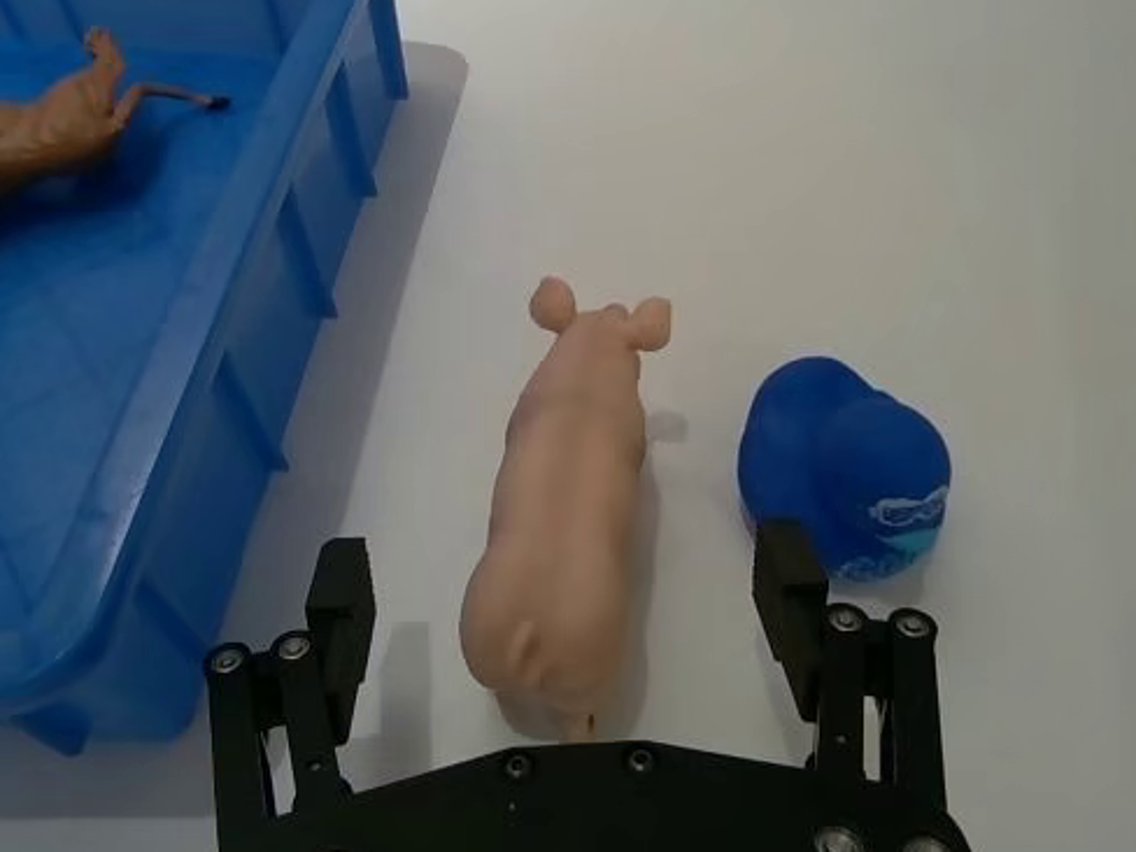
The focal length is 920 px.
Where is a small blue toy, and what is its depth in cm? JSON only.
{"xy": [836, 457], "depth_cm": 19.0}
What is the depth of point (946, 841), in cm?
10.0
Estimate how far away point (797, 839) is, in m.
0.100
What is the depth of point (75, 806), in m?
0.181
